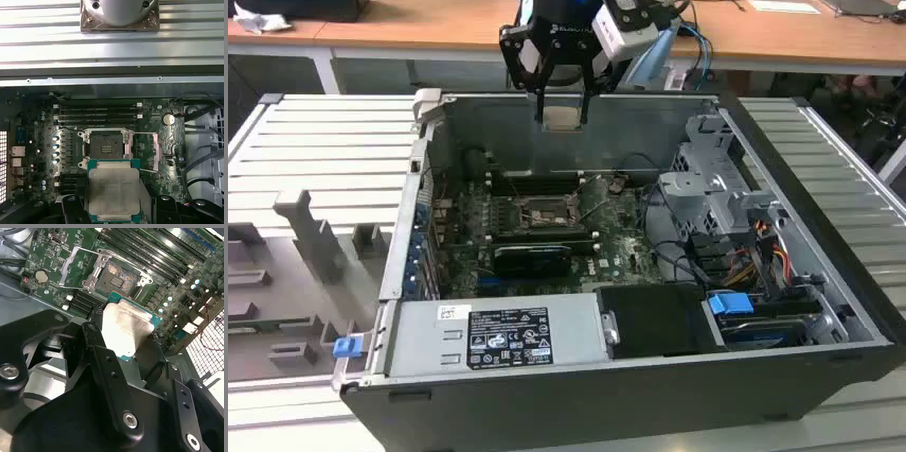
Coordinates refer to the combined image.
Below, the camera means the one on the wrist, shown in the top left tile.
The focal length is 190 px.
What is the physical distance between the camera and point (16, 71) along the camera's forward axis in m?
0.191

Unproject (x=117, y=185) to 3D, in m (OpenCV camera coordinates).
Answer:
(0.004, 0.061, 0.154)

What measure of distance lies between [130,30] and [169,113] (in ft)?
0.606

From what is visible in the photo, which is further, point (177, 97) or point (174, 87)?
point (177, 97)

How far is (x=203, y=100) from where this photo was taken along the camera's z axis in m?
0.360

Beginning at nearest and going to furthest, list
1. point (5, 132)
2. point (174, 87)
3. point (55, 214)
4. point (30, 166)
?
1. point (55, 214)
2. point (174, 87)
3. point (5, 132)
4. point (30, 166)

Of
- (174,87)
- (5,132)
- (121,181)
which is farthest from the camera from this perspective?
(5,132)

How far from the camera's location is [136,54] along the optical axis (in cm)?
37.8

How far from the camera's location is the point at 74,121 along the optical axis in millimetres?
336

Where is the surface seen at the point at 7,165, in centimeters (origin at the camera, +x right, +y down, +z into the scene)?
(-17.1, 8.8, 29.2)

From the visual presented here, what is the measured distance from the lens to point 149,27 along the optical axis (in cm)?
37.1

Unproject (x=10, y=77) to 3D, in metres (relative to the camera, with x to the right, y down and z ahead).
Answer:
(-0.108, -0.037, 0.191)

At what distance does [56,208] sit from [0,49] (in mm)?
378

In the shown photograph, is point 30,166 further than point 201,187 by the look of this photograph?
No

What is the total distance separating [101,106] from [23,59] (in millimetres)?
190

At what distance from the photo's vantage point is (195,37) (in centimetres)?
38.2

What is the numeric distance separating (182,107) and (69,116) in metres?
0.208

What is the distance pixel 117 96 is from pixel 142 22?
164 mm

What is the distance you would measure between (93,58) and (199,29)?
22.3 cm

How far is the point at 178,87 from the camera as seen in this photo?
0.863 feet

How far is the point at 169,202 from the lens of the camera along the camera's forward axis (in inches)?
4.27

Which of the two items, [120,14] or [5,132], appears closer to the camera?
[5,132]

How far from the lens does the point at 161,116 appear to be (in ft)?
1.122
